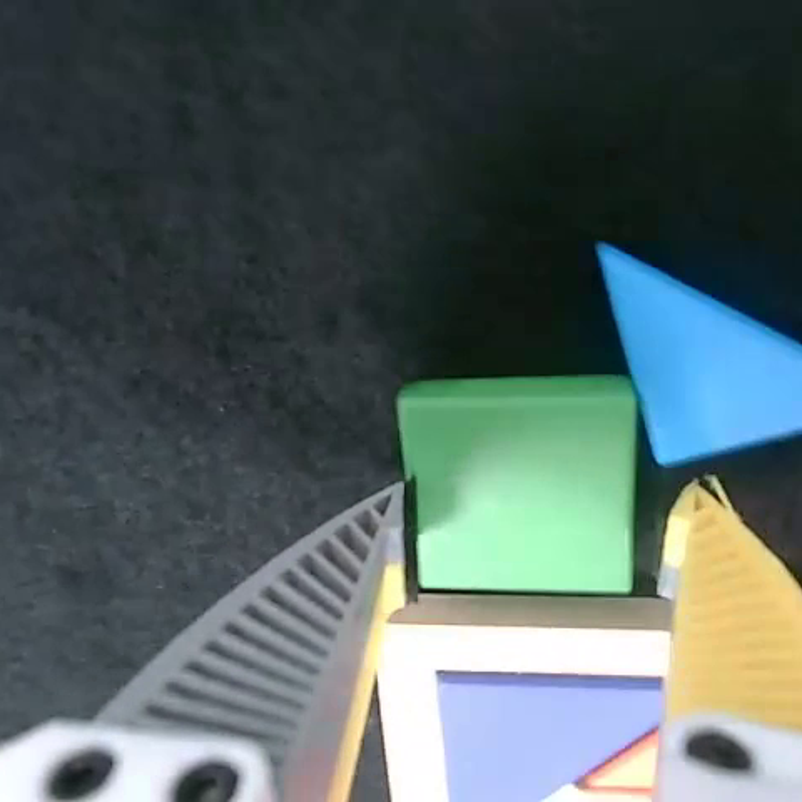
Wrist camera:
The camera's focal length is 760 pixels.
Suppose the robot is aiming for the blue triangle at (722, 370) but is positioned above the green square at (520, 485) by mistake. To fix this, should it move right or left?
right
One person says the green square at (520, 485) is left of the blue triangle at (722, 370) in the camera view; another says right. Which word did the mistaken person use: left or right?
right
